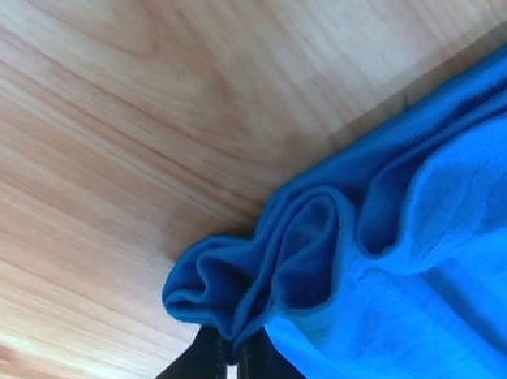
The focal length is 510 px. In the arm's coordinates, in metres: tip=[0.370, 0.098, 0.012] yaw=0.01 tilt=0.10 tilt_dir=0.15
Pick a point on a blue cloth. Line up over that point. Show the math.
Blue cloth: at (446, 275)
Going straight down, the gripper lands at: (232, 313)
Gap right in the picture ≈ 0.060 m
Gap up in the picture ≈ 0.012 m
Picture right, in the arm's axes = (cos(yaw), sin(yaw)) = (cos(0.01), sin(0.01)) = (1.000, 0.010)
Picture up, in the arm's axes = (-sin(yaw), cos(yaw)) = (-0.010, 1.000)
Move = gap right × picture right + gap up × picture up = 0.060 × (1.000, 0.010) + 0.012 × (-0.010, 1.000) = (0.060, 0.013) m
Target = tip + move = (0.370, 0.098) + (0.060, 0.013) = (0.430, 0.111) m
Length of the move = √(0.060² + 0.013²) = 0.061 m
Lined up to begin with (within 0.02 m)? 0.061 ≥ 0.02, so no
